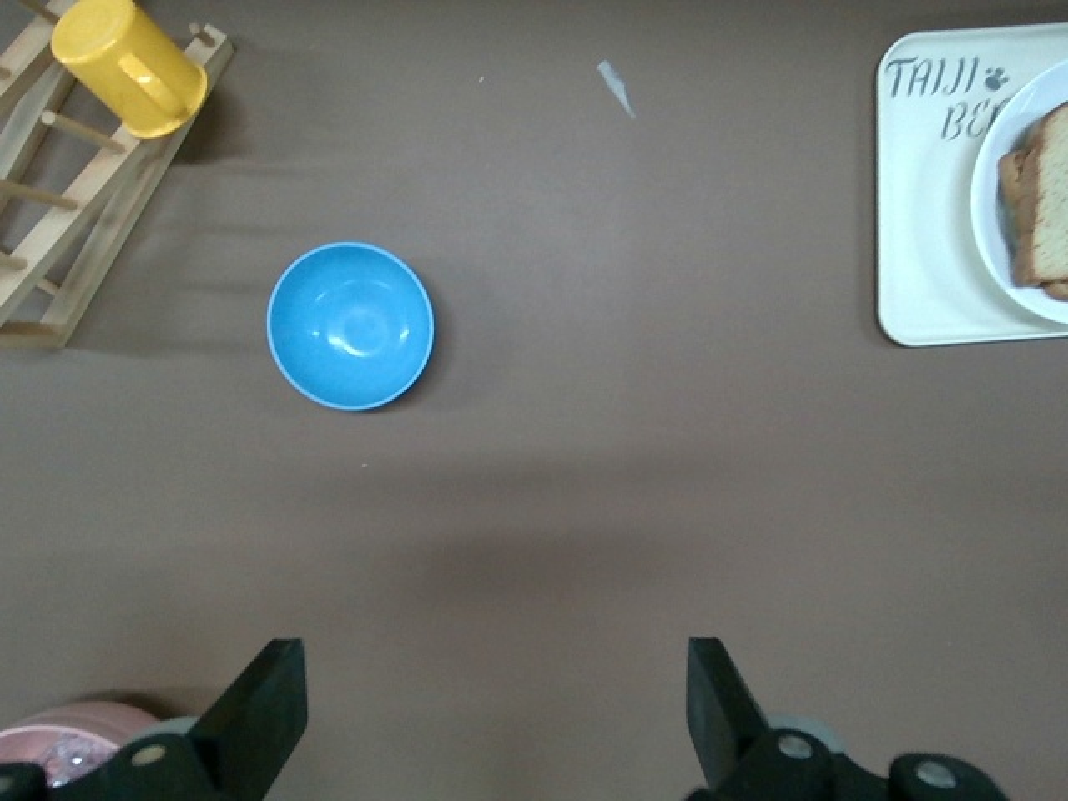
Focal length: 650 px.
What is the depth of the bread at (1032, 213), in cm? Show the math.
Real size ≈ 12.9 cm
Endpoints: (1032, 129), (1032, 284)
Apparent size = 284 - 129 = 155 px
Depth = focal length * real size / apparent size = 650 * 12.9 / 155 = 54.1 cm
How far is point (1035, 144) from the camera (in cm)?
51.6
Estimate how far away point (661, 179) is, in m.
0.561
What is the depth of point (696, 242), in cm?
56.8
